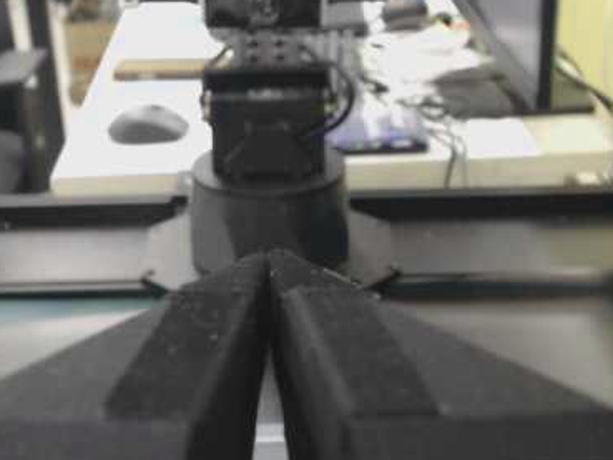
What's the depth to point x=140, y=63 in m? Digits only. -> 1.33
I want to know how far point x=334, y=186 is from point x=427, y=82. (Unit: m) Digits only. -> 0.61
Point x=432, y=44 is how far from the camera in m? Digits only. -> 1.44
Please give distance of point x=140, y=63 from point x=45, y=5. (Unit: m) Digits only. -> 0.73
